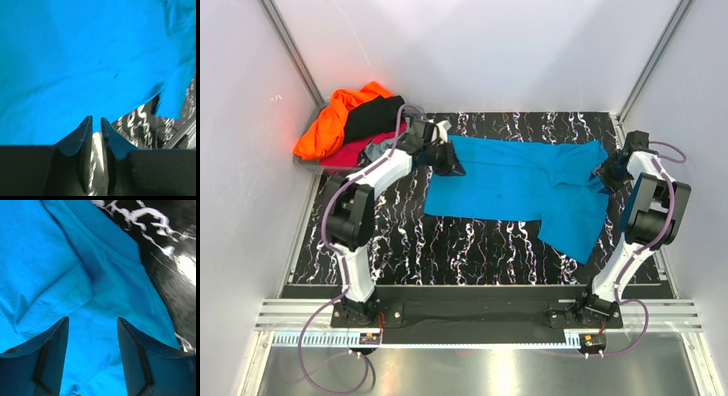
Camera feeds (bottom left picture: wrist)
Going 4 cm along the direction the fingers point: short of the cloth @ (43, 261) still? Yes
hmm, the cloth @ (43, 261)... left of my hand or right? Left
